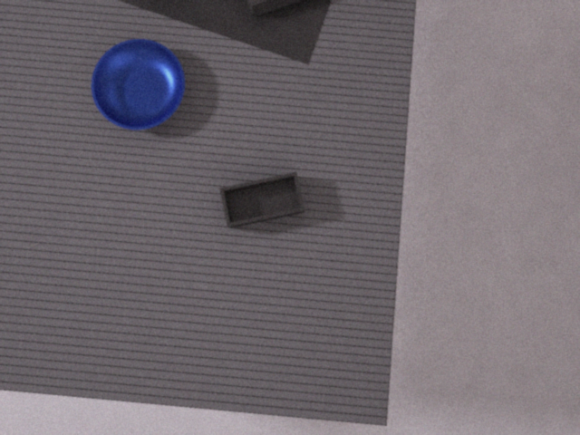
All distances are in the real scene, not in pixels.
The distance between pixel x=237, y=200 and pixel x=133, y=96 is 16.7 cm.
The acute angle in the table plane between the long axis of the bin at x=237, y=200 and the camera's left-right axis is 12°.
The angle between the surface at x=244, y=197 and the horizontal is 0°.
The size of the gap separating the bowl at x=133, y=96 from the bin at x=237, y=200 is 9.5 cm.
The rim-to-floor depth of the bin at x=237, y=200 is 2.3 cm.
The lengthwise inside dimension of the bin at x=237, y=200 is 7.6 cm.
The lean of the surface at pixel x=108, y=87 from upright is 53°.
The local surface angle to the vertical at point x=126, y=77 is 87°.
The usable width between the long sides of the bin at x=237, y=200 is 3.5 cm.
